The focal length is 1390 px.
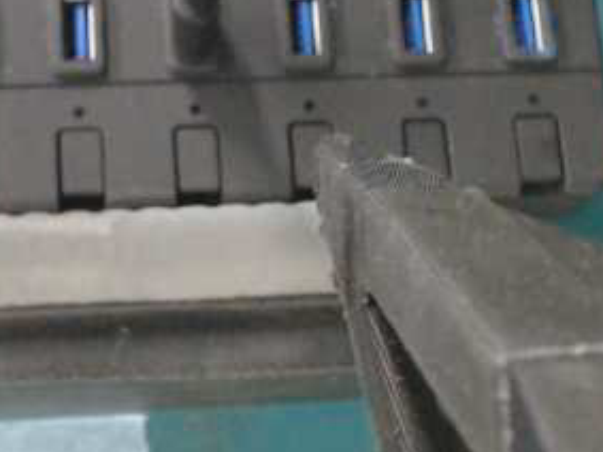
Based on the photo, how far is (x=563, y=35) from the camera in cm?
26.0

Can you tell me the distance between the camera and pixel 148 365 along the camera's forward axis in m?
0.244

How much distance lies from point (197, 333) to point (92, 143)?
0.125ft

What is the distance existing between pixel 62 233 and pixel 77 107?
0.076 feet

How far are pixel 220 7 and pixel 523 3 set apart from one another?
57mm

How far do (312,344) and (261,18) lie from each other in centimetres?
6.0

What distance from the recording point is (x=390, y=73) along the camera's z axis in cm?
25.4

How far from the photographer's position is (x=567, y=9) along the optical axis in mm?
262

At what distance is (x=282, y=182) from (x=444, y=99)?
0.034m

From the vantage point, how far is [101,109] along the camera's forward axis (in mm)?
243

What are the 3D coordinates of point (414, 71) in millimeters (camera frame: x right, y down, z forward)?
(21, -28, 254)

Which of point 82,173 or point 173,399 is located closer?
point 82,173

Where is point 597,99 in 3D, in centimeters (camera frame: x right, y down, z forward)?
(5.4, -2.3, 25.8)

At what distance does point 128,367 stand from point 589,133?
93mm

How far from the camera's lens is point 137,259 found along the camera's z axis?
0.781 ft

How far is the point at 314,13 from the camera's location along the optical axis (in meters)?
0.254

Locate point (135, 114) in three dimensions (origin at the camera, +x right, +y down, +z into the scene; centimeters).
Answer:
(-2.9, -2.0, 24.4)

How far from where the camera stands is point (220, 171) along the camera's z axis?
245 millimetres

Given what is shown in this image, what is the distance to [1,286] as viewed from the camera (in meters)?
0.234
